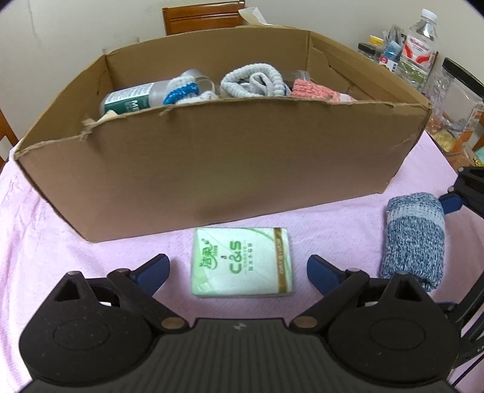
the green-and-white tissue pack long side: 6 centimeters.
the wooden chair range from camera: 75 centimeters.
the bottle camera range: 19 centimeters.
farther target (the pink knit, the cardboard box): The pink knit.
